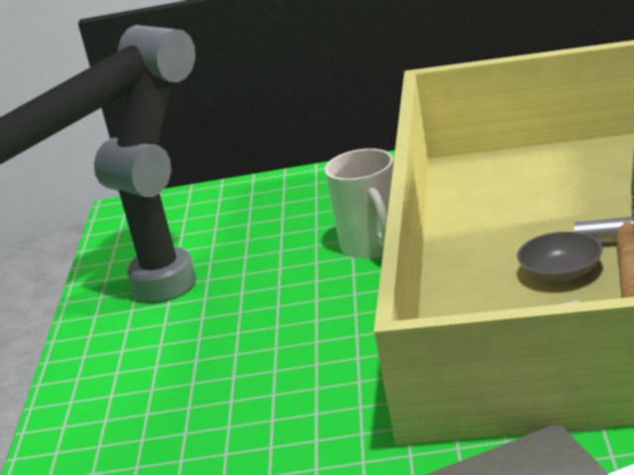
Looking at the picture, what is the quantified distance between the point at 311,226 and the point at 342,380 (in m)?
0.340

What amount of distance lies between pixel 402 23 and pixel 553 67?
0.338 m

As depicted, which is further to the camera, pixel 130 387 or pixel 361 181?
pixel 361 181

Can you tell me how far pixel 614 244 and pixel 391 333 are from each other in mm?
391

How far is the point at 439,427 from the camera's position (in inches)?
45.80

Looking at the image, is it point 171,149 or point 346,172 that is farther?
point 171,149

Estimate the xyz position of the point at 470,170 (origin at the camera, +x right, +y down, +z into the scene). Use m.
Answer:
(0.189, -0.083, 1.632)

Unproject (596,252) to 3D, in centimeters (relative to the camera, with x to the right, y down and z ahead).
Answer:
(29.0, 1.6, 136.8)

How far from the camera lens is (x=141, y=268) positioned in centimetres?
149.1

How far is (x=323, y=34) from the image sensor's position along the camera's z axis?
1.893m

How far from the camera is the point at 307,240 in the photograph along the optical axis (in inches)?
61.13

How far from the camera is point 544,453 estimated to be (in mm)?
1109

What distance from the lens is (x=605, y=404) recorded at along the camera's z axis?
1.134 metres

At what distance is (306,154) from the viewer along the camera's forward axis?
6.500ft

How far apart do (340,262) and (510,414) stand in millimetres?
392

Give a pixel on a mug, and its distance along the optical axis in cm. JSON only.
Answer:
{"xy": [361, 200], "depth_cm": 145.4}

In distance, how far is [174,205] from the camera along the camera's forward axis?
1.707 m

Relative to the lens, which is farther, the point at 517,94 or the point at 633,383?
the point at 517,94
